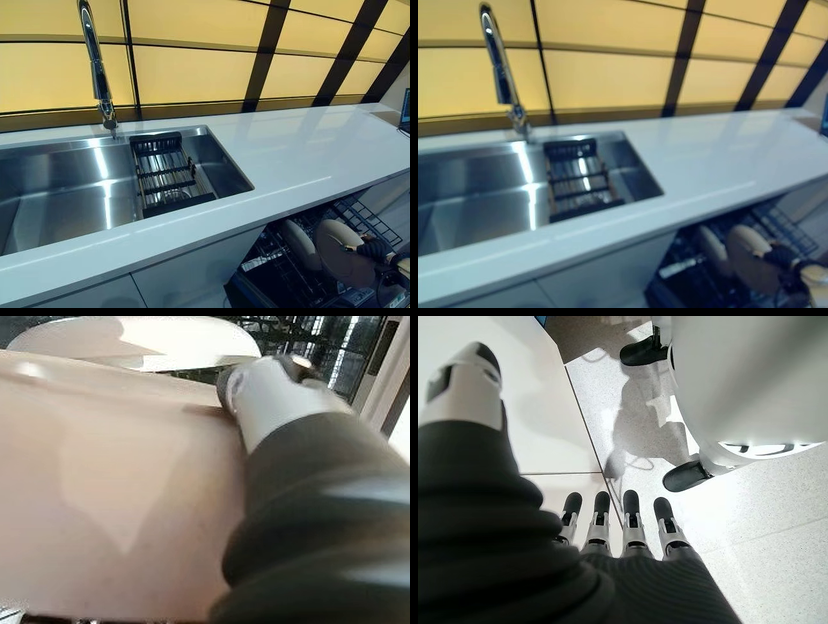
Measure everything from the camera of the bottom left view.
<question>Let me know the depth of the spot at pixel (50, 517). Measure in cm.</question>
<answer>In this image, the depth of the spot at pixel (50, 517) is roughly 7.4 cm.</answer>
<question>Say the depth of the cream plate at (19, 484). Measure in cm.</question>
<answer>The range from the camera to the cream plate at (19, 484) is 7.3 cm.</answer>
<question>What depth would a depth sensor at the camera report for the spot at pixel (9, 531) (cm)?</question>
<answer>From the lens, the spot at pixel (9, 531) is about 7.2 cm away.</answer>
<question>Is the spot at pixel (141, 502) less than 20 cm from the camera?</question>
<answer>Yes</answer>
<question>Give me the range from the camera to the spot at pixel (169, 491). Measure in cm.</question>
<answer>Measured from the camera, the spot at pixel (169, 491) is 8.1 cm away.</answer>
